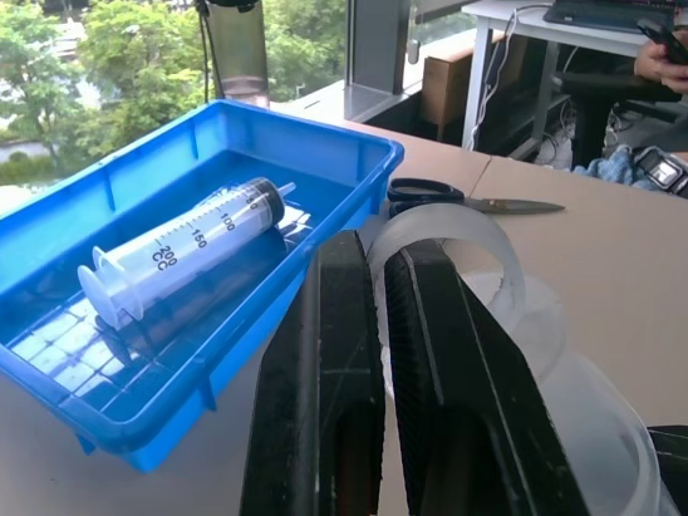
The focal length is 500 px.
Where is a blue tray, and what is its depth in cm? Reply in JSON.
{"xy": [3, 296], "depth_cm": 38.1}
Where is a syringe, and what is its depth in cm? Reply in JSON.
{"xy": [156, 264], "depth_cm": 36.7}
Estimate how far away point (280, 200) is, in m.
0.447
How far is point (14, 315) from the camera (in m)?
0.368
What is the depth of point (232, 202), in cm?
41.5
